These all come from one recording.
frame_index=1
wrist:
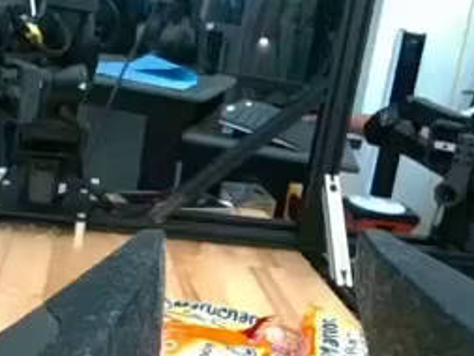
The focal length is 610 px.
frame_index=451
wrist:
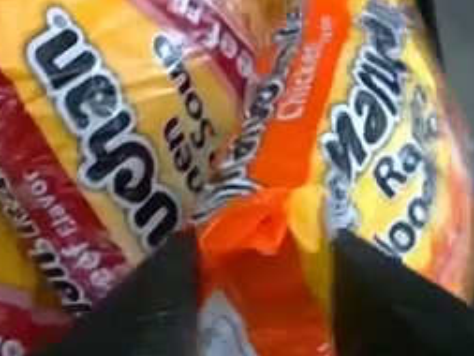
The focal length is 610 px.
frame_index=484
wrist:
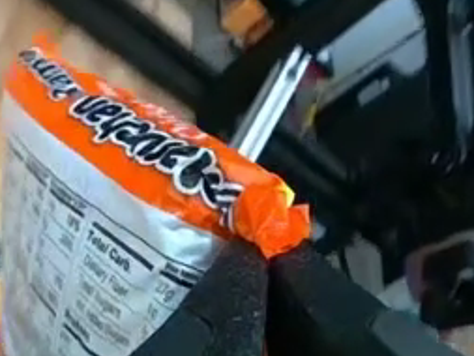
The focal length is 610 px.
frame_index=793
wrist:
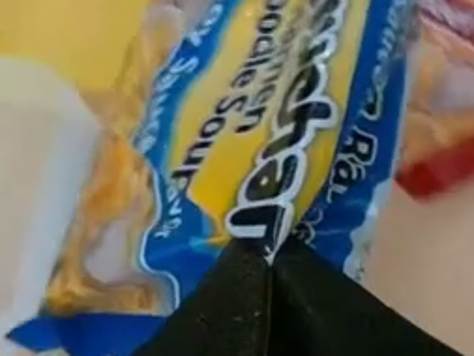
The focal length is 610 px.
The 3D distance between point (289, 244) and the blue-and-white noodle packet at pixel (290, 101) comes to 1.1 in.
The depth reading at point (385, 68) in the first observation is 124.2 in.
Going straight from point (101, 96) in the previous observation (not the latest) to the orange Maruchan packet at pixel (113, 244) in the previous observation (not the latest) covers 1.4 in.
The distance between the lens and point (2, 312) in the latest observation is 12.2 in.
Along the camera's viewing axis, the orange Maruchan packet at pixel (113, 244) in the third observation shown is 4.7 in out.
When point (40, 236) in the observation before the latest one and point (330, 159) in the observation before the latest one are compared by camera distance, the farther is point (330, 159) in the observation before the latest one.
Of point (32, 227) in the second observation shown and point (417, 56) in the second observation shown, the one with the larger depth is point (417, 56) in the second observation shown.
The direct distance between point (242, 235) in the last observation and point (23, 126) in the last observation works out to 10.1 in.
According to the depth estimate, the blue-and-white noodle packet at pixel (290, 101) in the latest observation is 4.4 in from the camera.
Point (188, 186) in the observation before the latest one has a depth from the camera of 4.4 in.
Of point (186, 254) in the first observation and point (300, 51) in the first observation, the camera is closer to point (186, 254) in the first observation.
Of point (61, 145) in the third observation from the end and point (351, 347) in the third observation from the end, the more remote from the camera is point (61, 145) in the third observation from the end.
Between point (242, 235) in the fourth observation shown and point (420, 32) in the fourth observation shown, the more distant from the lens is point (420, 32) in the fourth observation shown.
